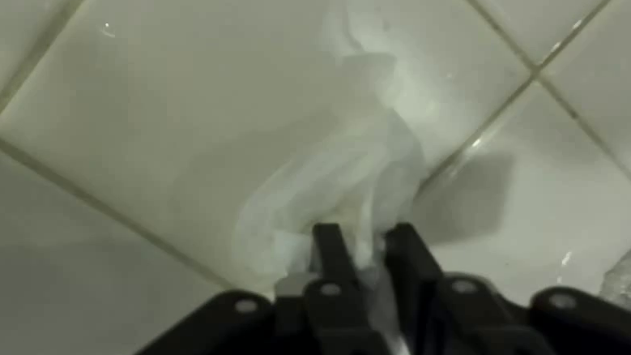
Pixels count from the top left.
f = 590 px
Camera distance of the crumpled white tissue near (298,198)?
A. 169 millimeters
B. 267 millimeters
=> A. 169 millimeters
Estimate the distance between the camera and pixel (304,245).
A. 169 millimeters
B. 94 millimeters
=> A. 169 millimeters
hey which is further back, pixel (121,229) or pixel (610,174)
A. pixel (121,229)
B. pixel (610,174)
=> B. pixel (610,174)
Which one is farther, camera-wise: pixel (461,167) or pixel (143,140)?
A. pixel (143,140)
B. pixel (461,167)
=> B. pixel (461,167)
How much distance lies between the crumpled white tissue near (298,198) and pixel (461,167), point to point?
A. 6 millimeters
B. 12 millimeters
C. 25 millimeters
D. 54 millimeters
=> D. 54 millimeters
